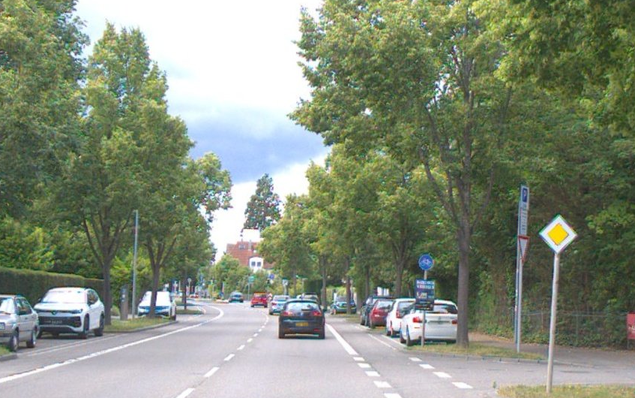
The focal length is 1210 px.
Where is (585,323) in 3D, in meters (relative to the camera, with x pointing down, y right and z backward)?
(3.60, 8.16, -36.69)

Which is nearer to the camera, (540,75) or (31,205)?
(540,75)

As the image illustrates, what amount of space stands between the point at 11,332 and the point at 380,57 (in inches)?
449

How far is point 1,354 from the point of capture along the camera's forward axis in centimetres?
2708

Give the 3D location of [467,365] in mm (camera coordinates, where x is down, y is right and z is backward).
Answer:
(3690, 3508, -28039)

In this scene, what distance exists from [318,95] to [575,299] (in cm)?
1339

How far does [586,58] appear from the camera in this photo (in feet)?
68.9

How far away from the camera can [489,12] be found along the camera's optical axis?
2005 centimetres

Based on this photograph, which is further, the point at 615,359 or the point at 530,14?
the point at 615,359

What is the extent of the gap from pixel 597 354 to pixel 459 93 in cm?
857

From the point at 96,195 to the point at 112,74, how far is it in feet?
18.0

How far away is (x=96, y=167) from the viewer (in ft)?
156

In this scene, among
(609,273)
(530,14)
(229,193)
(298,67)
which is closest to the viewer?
(530,14)

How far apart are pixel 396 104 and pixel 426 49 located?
2.68 m

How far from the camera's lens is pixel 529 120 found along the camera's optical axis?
33.8 meters

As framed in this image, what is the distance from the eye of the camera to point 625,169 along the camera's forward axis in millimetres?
35651

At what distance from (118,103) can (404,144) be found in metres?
19.4

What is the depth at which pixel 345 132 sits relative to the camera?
1283 inches

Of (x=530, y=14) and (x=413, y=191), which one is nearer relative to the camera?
(x=530, y=14)

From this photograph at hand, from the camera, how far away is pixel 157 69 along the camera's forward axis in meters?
50.1

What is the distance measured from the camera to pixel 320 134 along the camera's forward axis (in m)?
35.7

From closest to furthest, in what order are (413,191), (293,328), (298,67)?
(298,67) < (293,328) < (413,191)

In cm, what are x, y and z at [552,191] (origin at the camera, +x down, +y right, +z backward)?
(-23, 771, -3965)
